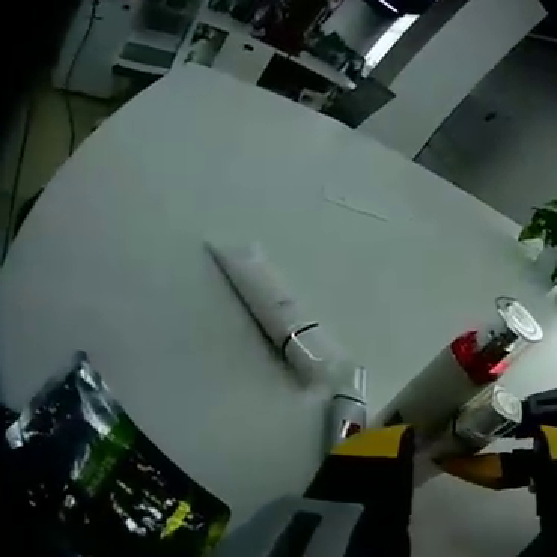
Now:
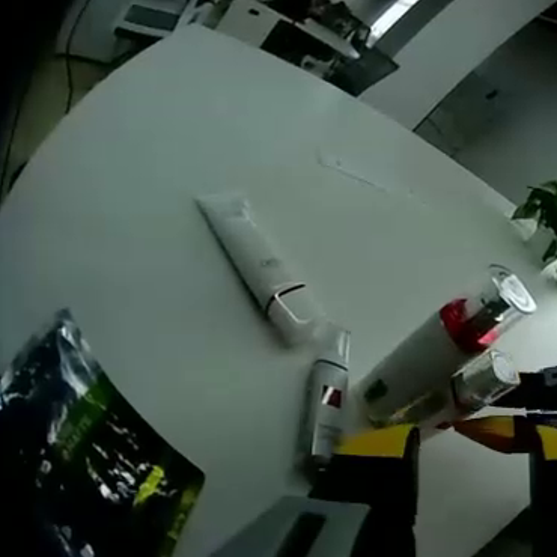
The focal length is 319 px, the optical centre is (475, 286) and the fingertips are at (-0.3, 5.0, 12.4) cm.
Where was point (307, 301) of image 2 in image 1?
[322, 339]
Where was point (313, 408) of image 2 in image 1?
[334, 442]
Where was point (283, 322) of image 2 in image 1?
[300, 361]
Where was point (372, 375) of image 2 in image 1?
[390, 407]
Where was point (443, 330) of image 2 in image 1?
[455, 362]
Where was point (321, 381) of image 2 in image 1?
[339, 416]
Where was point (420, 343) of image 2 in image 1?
[435, 376]
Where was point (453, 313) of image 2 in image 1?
[464, 346]
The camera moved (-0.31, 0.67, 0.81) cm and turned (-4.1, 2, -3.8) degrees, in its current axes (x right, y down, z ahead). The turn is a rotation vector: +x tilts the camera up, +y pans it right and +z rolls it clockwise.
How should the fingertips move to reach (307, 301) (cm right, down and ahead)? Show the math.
Same point in image 1: (322, 339)
Lens distortion: too large to triangulate
Depth by eye ≈ 24.0 cm
Right of the camera ≈ -14.0 cm
Down from the camera ≈ 1.3 cm
From the fingertips = (right, down, depth) − fingertips = (-14.0, 1.3, 24.0) − (-0.3, 5.0, 12.4) = (-13.7, -3.7, 11.6) cm
Between the fingers? no
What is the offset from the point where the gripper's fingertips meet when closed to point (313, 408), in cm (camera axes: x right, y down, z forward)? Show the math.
Same point in image 1: (334, 442)
Lens distortion: too large to triangulate
Depth by eye ≈ 18.6 cm
Right of the camera ≈ -11.1 cm
Down from the camera ≈ 8.4 cm
From the fingertips = (right, down, depth) − fingertips = (-11.1, 8.4, 18.6) − (-0.3, 5.0, 12.4) = (-10.8, 3.4, 6.2) cm
Between the fingers? no
